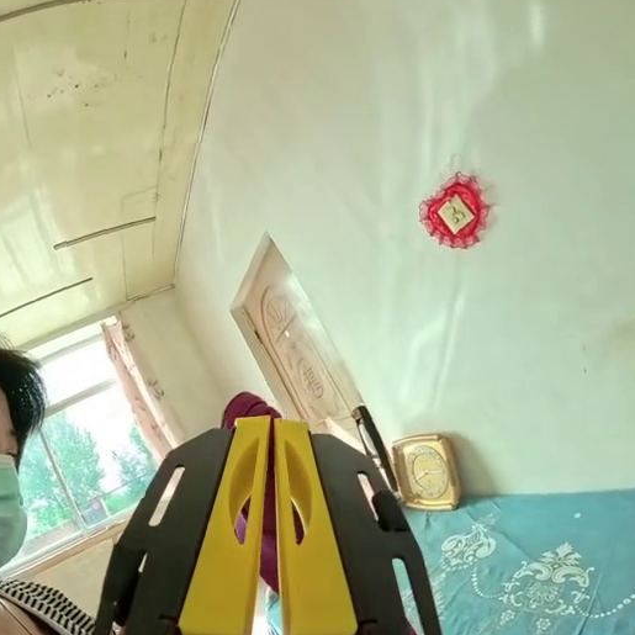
The camera's distance to the surface at (504, 557) comes out to 0.96 metres.
In camera coordinates, the surface at (323, 591) has a depth of 0.05 metres.
Of the surface at (122, 380) and the surface at (162, 186), the shallower in depth is the surface at (162, 186).
Along the optical axis, the surface at (227, 354) is offset behind the surface at (93, 179) by 1.43 metres.
The segment joining the surface at (323, 591) and the surface at (423, 334) has a length of 1.69 metres.
